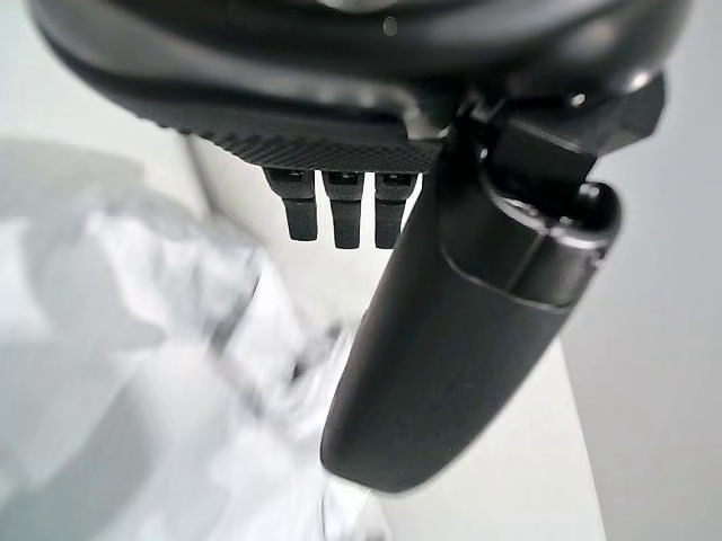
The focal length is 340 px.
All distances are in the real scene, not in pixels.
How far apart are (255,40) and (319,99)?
11mm

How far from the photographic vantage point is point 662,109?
53 millimetres

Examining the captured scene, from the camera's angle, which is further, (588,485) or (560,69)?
(588,485)

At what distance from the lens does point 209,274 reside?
28.4 cm

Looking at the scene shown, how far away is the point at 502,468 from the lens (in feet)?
1.857

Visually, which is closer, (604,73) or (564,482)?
(604,73)

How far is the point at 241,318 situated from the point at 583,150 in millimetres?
276

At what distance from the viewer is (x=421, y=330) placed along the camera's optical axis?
0.057 meters

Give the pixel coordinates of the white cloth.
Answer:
(135, 371)

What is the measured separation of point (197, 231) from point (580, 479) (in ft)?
2.242

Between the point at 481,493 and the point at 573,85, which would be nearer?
the point at 573,85

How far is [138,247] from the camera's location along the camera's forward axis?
0.836 ft

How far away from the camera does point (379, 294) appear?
0.202ft

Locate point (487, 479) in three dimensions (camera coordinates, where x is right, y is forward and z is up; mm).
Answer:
(186, 574, -329)

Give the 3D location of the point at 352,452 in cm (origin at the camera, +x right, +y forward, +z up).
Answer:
(-0.5, 7.1, -3.5)

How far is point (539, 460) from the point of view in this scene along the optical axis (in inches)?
22.06

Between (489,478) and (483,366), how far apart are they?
2.055ft

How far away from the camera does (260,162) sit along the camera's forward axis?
0.240 ft
